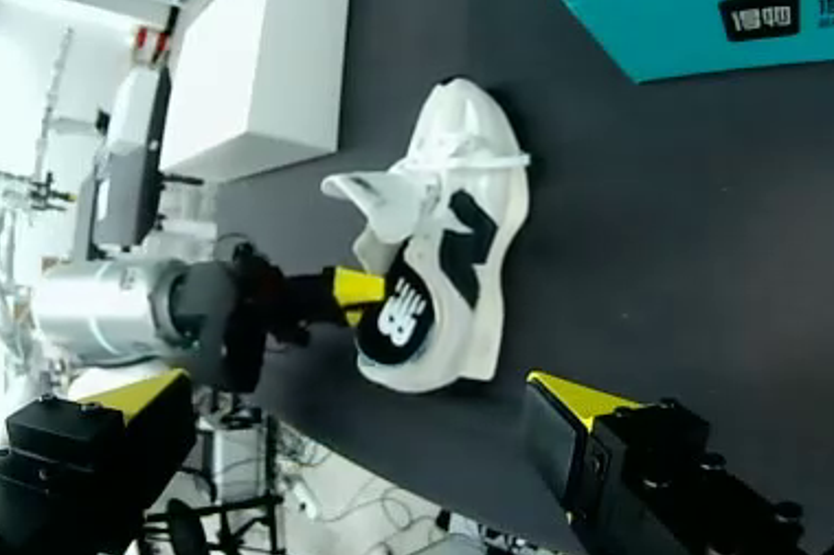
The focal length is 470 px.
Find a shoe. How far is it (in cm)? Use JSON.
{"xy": [451, 216], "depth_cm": 37.4}
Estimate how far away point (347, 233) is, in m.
0.592
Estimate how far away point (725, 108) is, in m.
0.265
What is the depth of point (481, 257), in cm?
38.8
